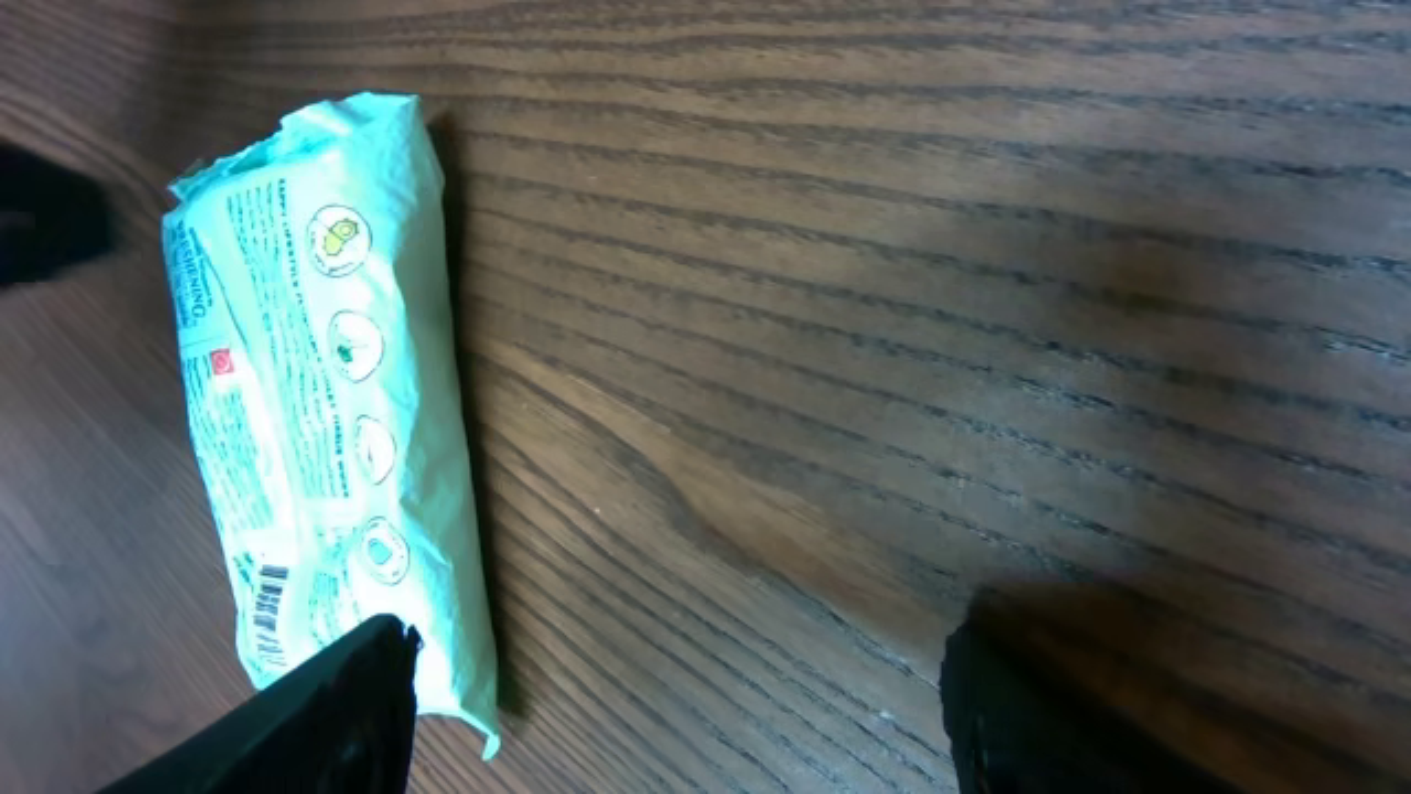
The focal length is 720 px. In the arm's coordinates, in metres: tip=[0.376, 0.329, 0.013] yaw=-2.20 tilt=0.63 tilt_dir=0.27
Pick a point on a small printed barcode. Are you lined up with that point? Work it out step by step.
Small printed barcode: pixel (272, 574)
Spot straight below the gripper: (768, 606)
Gap right in the image ≈ -0.103 m
Gap up in the image ≈ -0.007 m (measured parallel to the ground, though from here the point appears above the landing spot)
Image right, in the arm's axes = (cos(yaw), sin(yaw)) = (cos(-2.20), sin(-2.20)) = (-0.589, -0.808)
Image up, in the arm's axes = (-sin(yaw), cos(yaw)) = (0.808, -0.589)
Move = gap right · image right + gap up · image up = -0.103 · (-0.589, -0.808) + (-0.007) · (0.808, -0.589) = (0.055, 0.087) m
New position = tip + move = (0.376, 0.329) + (0.055, 0.087) = (0.431, 0.416) m
Length of the move = √(0.055² + 0.087²) = 0.103 m
Lined up (within 0.02 m)? 0.103 ≥ 0.02, so no
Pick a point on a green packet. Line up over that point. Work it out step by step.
Green packet: pixel (305, 228)
Spot straight below the gripper: (768, 606)
Gap right in the image ≈ -0.083 m
Gap up in the image ≈ 0.062 m
Image right, in the arm's axes = (cos(yaw), sin(yaw)) = (cos(-2.20), sin(-2.20)) = (-0.589, -0.808)
Image up, in the arm's axes = (-sin(yaw), cos(yaw)) = (0.808, -0.589)
Move = gap right · image right + gap up · image up = -0.083 · (-0.589, -0.808) + 0.062 · (0.808, -0.589) = (0.099, 0.031) m
New position = tip + move = (0.376, 0.329) + (0.099, 0.031) = (0.475, 0.360) m
Length of the move = √(0.099² + 0.031²) = 0.104 m
Already lined up (within 0.02 m)? 0.104 ≥ 0.02, so no
